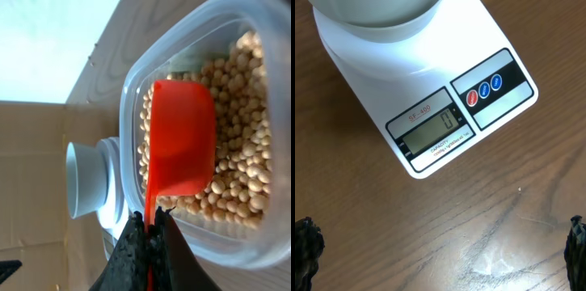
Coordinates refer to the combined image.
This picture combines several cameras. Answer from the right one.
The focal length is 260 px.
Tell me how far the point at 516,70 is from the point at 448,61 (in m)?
0.068

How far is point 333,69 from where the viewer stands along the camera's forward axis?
0.266 metres

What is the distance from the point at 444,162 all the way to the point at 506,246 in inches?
4.11

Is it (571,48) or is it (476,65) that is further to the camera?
(571,48)

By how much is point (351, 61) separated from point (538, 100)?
0.616ft

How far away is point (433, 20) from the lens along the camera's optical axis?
234 mm

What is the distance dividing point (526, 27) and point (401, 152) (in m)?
0.189

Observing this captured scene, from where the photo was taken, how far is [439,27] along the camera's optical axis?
0.236 metres

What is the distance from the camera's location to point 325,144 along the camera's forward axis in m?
0.258

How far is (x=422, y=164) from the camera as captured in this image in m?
0.245

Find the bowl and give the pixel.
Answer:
[375,10]

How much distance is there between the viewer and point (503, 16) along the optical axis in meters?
0.280

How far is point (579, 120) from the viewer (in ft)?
0.901

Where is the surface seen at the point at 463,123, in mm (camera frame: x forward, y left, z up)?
(250, -22, 21)

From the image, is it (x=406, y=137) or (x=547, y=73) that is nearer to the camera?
(x=406, y=137)

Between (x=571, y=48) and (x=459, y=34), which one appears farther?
(x=571, y=48)

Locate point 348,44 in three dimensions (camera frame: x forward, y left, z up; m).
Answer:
(0.229, 0.080, 0.088)

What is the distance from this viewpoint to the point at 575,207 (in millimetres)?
265
